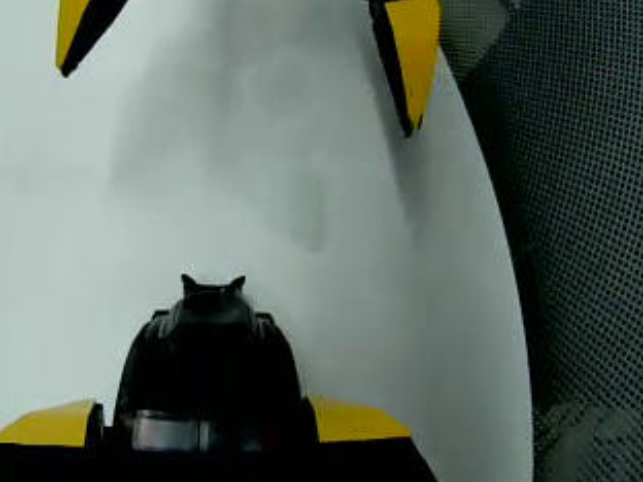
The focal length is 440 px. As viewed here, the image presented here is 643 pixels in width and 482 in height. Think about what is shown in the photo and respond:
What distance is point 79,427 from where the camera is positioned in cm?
8.1

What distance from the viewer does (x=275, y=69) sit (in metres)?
0.236

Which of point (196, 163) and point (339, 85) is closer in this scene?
point (196, 163)

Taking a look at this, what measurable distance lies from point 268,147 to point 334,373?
113 mm

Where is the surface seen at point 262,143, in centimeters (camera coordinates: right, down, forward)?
(-2.9, -4.9, 21.4)

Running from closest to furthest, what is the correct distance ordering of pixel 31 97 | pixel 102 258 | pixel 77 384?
1. pixel 77 384
2. pixel 102 258
3. pixel 31 97

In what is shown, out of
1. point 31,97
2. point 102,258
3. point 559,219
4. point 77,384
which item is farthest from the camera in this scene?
point 559,219

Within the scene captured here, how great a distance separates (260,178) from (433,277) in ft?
0.314

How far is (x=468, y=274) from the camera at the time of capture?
0.690 feet

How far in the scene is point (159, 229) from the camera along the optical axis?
18.4 centimetres

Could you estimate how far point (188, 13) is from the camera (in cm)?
24.3

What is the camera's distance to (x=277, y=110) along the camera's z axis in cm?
22.4

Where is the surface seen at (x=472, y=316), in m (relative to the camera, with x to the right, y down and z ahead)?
(0.074, 0.037, 0.202)

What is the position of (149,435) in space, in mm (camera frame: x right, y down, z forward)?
(-32, 40, 77)

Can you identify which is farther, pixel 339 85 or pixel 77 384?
pixel 339 85

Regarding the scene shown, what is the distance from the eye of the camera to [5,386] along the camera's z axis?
141 millimetres

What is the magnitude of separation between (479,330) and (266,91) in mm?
166

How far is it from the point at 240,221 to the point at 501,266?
136 mm

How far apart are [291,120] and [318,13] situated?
0.326 feet

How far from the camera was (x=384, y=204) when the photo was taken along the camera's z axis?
0.215 meters

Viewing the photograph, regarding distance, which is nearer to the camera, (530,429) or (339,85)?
(530,429)

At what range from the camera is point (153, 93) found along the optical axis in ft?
0.695

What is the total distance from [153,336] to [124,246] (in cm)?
9.6
